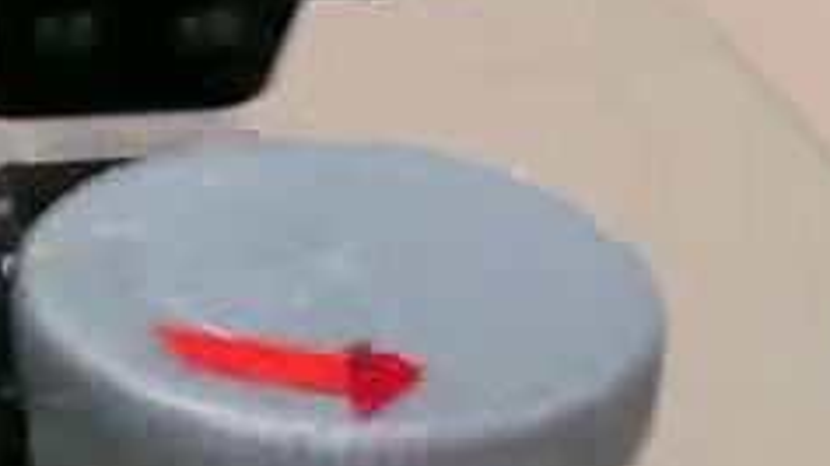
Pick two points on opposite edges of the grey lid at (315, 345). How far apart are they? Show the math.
Physical span ≈ 4.5 cm
Edges: (16, 332), (660, 361)
Apparent span = √((660 - 16)² + (361 - 332)²) = 645 px
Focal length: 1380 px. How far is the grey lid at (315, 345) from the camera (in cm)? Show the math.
Depth = focal length × physical span / apparent span = 1380 × 4.5 / 645 = 9.6 cm
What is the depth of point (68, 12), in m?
0.169
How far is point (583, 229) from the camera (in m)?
0.112
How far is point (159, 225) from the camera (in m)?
0.108
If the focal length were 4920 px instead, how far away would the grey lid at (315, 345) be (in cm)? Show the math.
Depth = focal length × physical span / apparent span = 4920 × 4.5 / 645 = 34.3 cm
